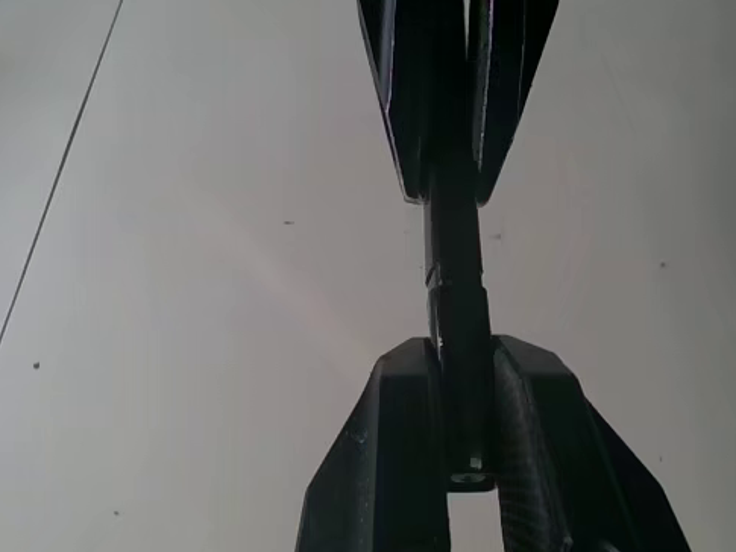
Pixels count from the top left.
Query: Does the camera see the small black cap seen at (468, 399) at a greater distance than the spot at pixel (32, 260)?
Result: No.
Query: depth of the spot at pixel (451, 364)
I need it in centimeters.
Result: 9.3
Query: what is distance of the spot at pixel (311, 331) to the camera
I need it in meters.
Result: 0.193
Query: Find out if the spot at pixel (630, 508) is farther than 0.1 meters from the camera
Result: No.
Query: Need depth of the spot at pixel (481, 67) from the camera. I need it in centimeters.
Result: 10.3
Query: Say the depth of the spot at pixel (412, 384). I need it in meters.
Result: 0.076
